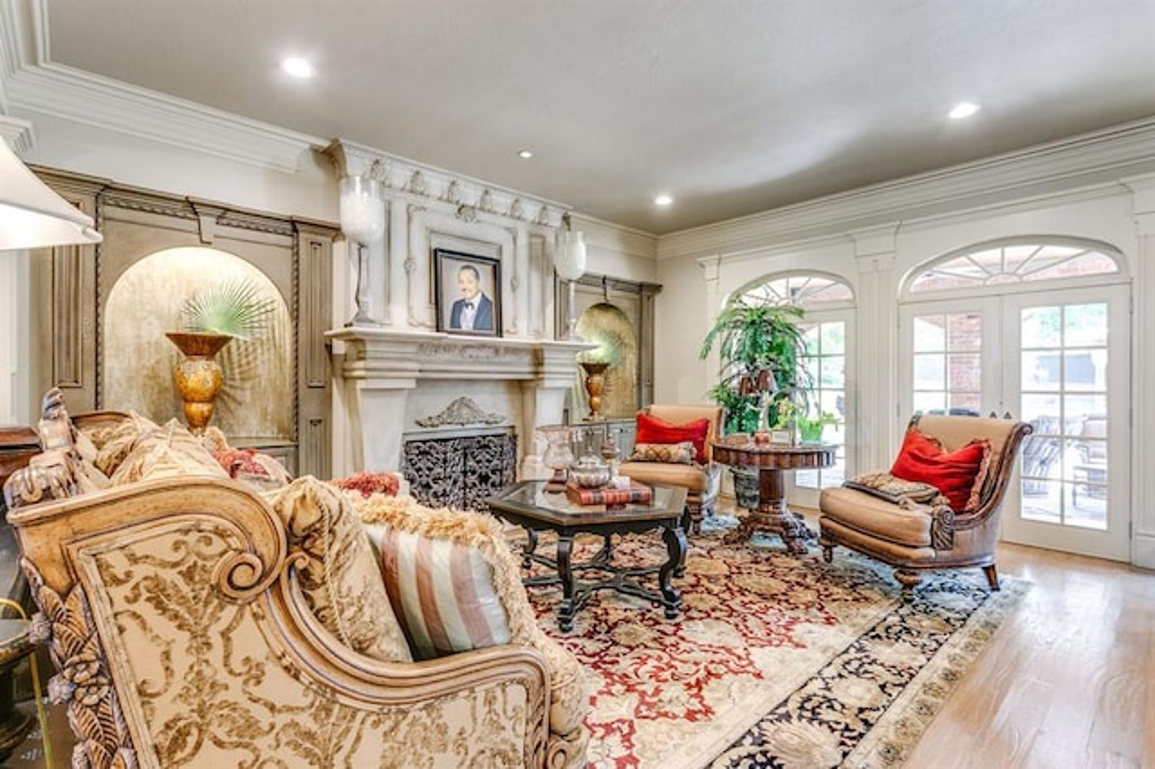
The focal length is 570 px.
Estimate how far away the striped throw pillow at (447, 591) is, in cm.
106.6
